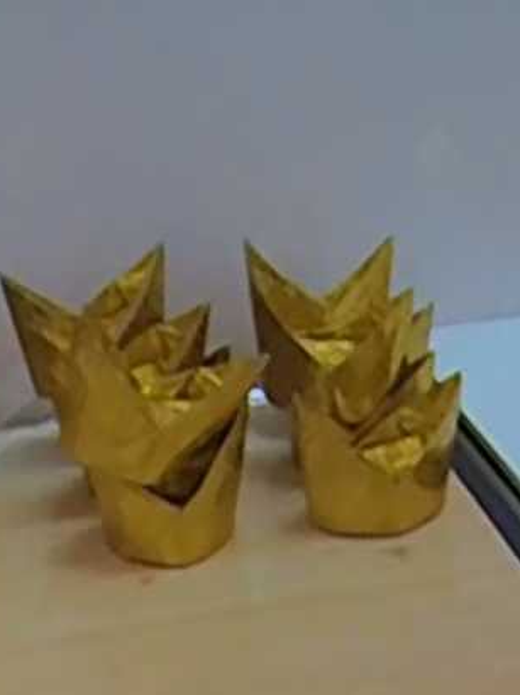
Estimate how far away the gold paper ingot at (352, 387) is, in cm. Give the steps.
Edge pixels: (384, 240), (422, 525)
Physical span ~ 10.1 cm
Span in pixels = sqrt((422 - 384)**2 + (525 - 240)**2) = 288 px
Focal length ~ 1320 px
Depth = focal length * physical span / span in pixels = 1320 * 10.1 / 288 = 46.3 cm
